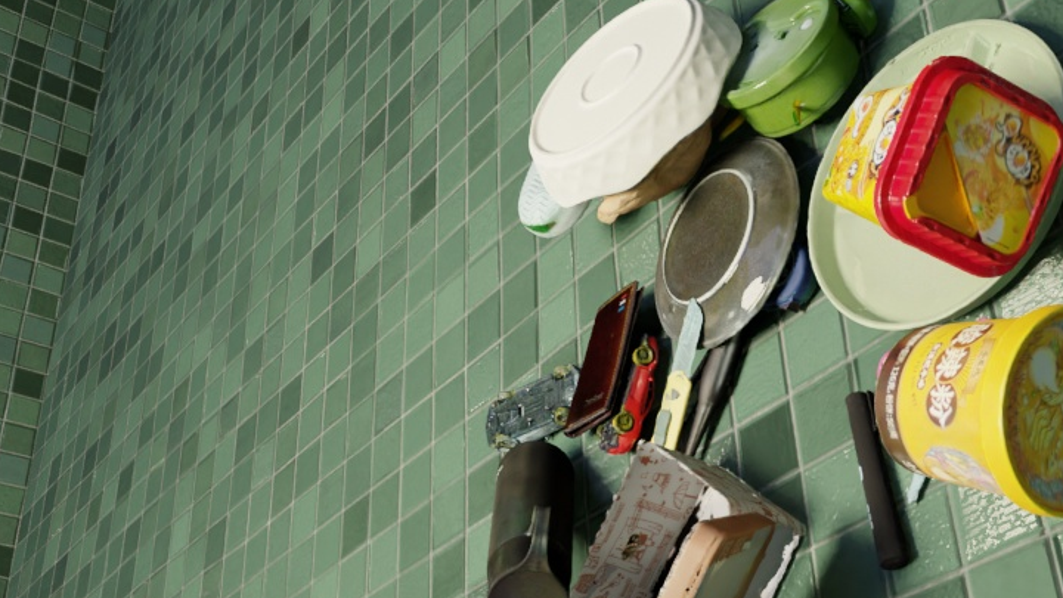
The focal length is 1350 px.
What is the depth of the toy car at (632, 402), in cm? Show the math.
Edges: (656, 338), (605, 453)
Physical size ≈ 10.5 cm
Apparent size = √((656 - 605)² + (453 - 338)²) = 126 px
Distance = focal length × physical size / apparent size = 1350 × 10.5 / 126 = 112.5 cm
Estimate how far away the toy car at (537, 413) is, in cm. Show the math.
Edges: (485, 431), (576, 386)
Physical size ≈ 9.3 cm
Apparent size = √((576 - 485)² + (431 - 386)²) = 102 px
Distance = focal length × physical size / apparent size = 1350 × 9.3 / 102 = 123.1 cm
